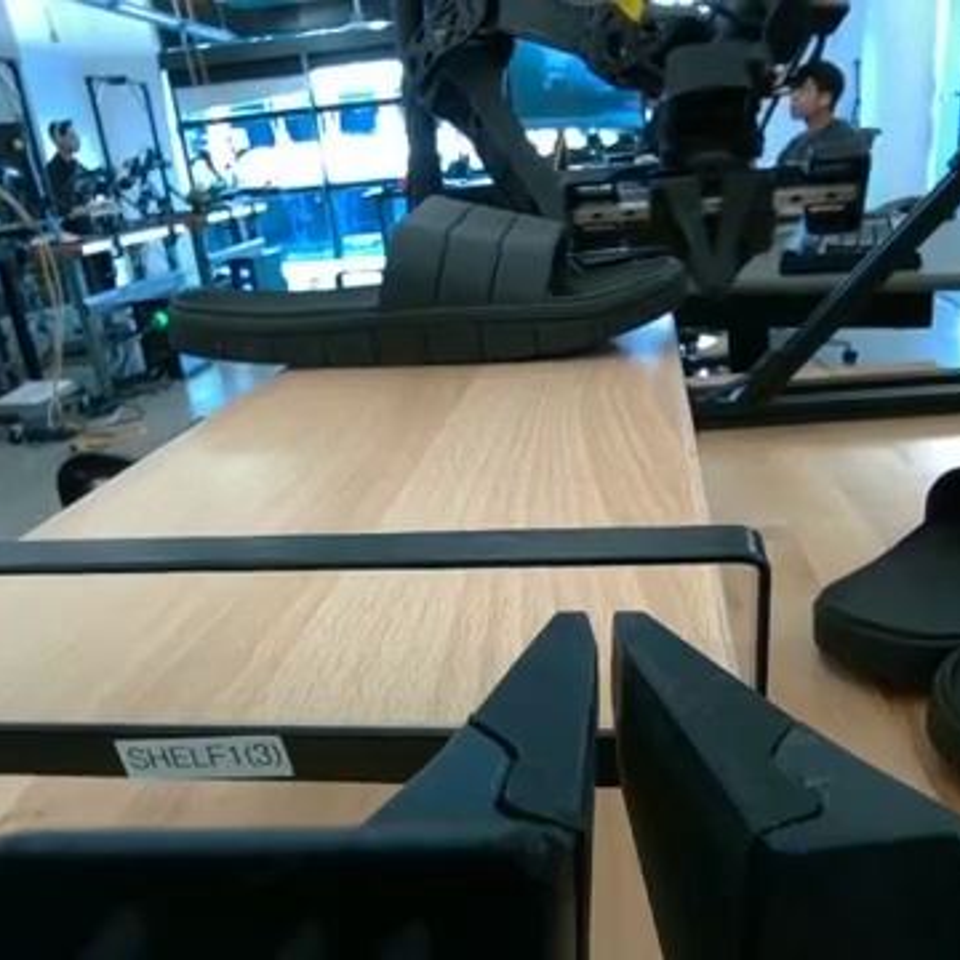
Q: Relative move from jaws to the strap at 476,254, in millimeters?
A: left 31 millimeters, up 20 millimeters, forward 331 millimeters
